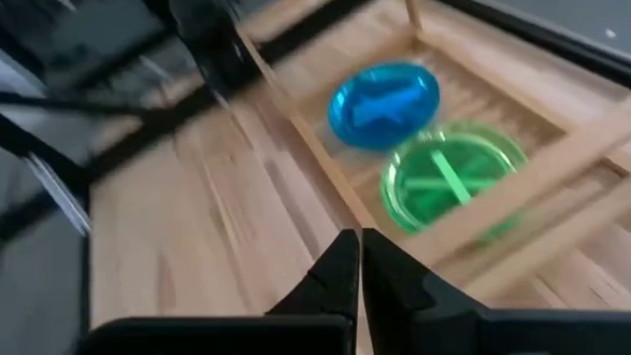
The camera sees point (499, 342) at a depth of 3.4 centimetres.
A string stretched from point (371, 51) to point (499, 342) would measure 58.6 centimetres.
The image puts point (354, 130) at a depth of 49.1 centimetres.
The range from the camera to point (79, 60) is 91.5 centimetres.
The estimated depth of point (401, 236) from the camera is 38.3 centimetres.
Measured from the camera, point (306, 229) is 44.0 centimetres away.
Seen from the camera, point (592, 285) lies at a depth of 29.3 centimetres.
Looking through the camera, point (371, 51) is about 57.1 centimetres away.
